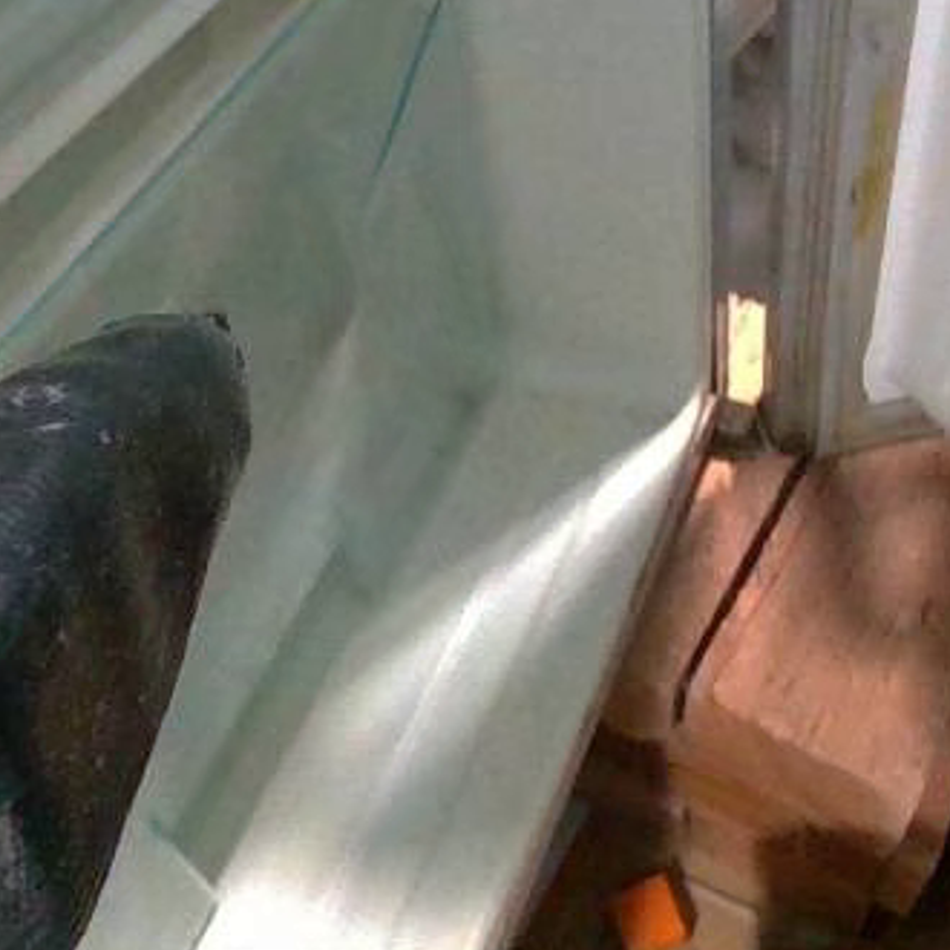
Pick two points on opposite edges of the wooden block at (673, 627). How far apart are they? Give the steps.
Real size ≈ 13.4 cm
Edge pixels: (625, 732), (753, 458)
Size in the image = √((753 − 625)² + (732 − 458)²) = 302 px
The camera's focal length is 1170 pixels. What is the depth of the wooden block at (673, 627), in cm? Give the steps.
Distance from the camera = focal length × real size ÷ size in the image = 1170 × 13.4 ÷ 302 = 51.9 cm
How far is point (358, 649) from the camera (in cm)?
42.8
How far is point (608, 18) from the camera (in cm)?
36.5
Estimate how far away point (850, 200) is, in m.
0.393
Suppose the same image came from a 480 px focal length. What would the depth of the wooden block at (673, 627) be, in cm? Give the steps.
Distance from the camera = focal length × real size ÷ size in the image = 480 × 13.4 ÷ 302 = 21.3 cm
